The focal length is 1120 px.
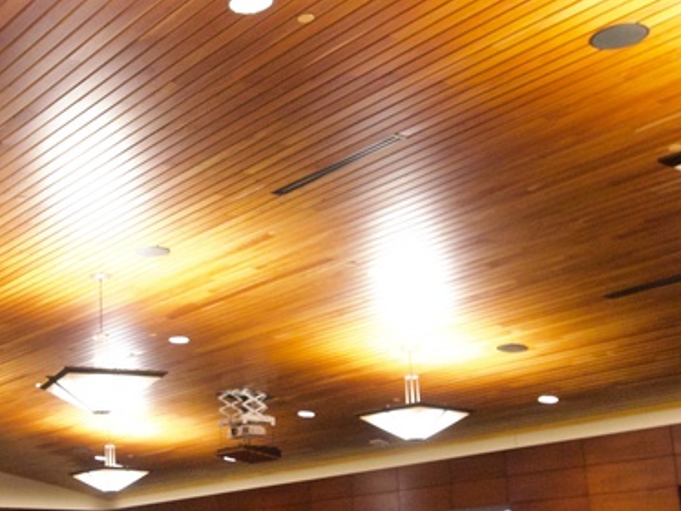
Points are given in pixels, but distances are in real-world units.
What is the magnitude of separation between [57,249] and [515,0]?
12.4ft

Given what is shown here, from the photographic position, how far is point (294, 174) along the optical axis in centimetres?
660

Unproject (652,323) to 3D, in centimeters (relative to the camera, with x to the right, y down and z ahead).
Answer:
(255, 59, 995)

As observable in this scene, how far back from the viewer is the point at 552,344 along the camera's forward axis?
34.3 ft

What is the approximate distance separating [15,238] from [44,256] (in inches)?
16.4

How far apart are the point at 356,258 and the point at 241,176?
5.73 feet

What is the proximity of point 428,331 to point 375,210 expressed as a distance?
116 inches

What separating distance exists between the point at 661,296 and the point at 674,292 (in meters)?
0.11

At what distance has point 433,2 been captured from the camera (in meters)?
4.97

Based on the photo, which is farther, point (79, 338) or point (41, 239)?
point (79, 338)

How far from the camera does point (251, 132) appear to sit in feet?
19.7

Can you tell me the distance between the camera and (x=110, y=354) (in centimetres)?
1043

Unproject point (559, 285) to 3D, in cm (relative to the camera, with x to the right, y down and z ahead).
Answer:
(162, 24, 890)

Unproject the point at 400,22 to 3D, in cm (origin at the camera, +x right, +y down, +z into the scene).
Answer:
(24, -101, 510)

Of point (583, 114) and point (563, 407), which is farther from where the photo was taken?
point (563, 407)

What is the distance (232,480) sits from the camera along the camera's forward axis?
1693cm

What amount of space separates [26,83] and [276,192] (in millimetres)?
1951

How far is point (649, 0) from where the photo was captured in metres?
5.10

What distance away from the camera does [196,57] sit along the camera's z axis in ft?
17.1

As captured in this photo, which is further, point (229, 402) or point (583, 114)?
point (229, 402)

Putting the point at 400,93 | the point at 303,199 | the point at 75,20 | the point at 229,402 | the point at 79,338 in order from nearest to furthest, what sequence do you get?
the point at 75,20 → the point at 400,93 → the point at 303,199 → the point at 79,338 → the point at 229,402

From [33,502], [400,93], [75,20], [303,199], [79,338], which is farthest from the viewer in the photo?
[33,502]

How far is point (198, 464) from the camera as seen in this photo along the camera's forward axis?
1633 cm
